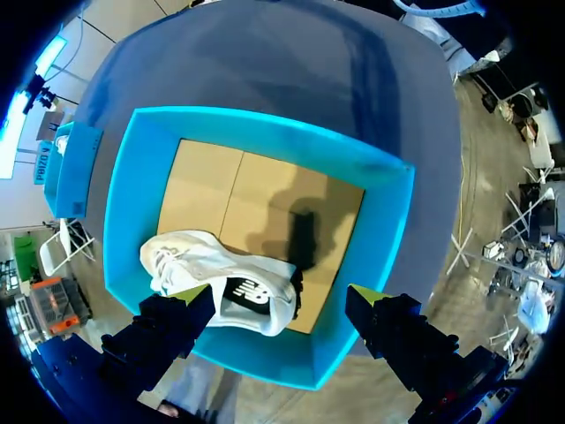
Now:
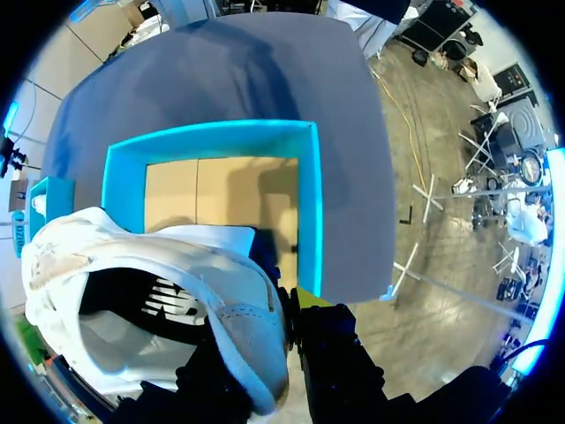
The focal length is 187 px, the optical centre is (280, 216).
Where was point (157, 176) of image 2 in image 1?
[190, 155]
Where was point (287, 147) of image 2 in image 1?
[361, 175]
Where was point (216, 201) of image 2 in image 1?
[253, 210]
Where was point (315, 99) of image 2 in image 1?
[400, 121]
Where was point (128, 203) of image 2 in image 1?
[147, 180]
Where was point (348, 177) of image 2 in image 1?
[410, 227]
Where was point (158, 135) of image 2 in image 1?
[197, 111]
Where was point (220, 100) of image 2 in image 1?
[289, 85]
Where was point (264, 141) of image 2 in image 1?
[337, 161]
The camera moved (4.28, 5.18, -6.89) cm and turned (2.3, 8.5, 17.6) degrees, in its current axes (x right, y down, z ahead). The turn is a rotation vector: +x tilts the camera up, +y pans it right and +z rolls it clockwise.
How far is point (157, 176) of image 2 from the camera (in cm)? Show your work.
Match in image 1: (190, 155)
Lens distortion: too large to triangulate
Depth ≈ 35.6 cm
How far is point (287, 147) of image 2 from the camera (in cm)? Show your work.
Match in image 1: (361, 175)
Lens distortion: too large to triangulate
Depth ≈ 32.2 cm
